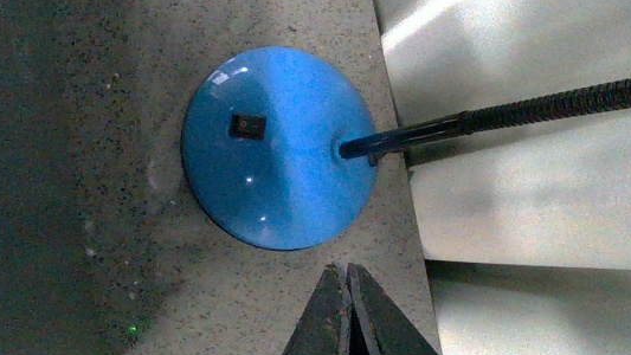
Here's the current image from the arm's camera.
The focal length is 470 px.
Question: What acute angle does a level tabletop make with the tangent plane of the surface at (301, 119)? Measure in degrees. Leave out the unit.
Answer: 5

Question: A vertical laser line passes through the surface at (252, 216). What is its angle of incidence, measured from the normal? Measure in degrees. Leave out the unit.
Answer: 19

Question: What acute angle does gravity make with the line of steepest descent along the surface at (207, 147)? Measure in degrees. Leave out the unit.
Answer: 64

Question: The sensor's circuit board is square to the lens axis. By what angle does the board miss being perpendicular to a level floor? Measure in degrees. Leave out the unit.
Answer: 63

